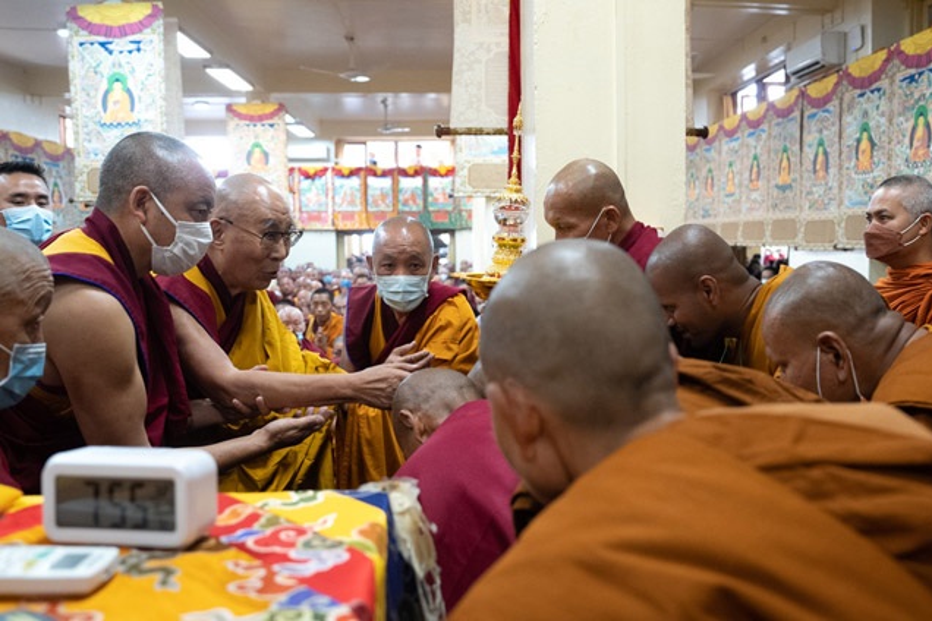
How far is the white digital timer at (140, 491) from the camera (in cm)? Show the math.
Opposite edges: (42, 493), (217, 498)
True size ≈ 21.3 cm
Size in pixels = √((217 − 42)² + (498 − 493)²) = 175 px
Focal length ≈ 850 px
Distance from the camera = focal length × true size ÷ size in pixels = 850 × 21.3 ÷ 175 = 103.5 cm
